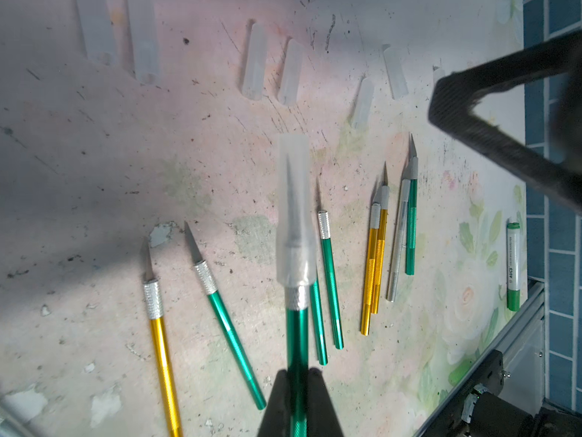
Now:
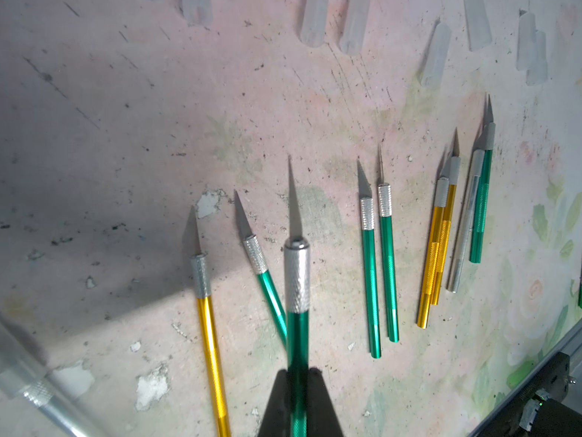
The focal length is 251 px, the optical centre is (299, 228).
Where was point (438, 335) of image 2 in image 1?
[381, 340]
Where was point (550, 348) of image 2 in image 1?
[486, 347]
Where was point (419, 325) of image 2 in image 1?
[362, 332]
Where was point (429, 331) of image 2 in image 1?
[373, 338]
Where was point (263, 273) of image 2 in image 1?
[212, 293]
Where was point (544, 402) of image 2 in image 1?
[481, 395]
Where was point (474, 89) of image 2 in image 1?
[399, 129]
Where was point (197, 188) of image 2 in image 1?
[150, 221]
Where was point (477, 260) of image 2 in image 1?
[412, 272]
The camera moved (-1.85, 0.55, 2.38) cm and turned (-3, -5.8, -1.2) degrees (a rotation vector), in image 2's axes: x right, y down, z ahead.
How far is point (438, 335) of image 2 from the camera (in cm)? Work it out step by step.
Same point in image 1: (381, 340)
Lens distortion: small, but non-square pixels can throw off triangulation
Depth by eye: about 22.5 cm
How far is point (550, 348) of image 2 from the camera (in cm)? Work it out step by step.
Same point in image 1: (486, 347)
Lens distortion: small, but non-square pixels can throw off triangulation
Depth by eye: about 33.6 cm
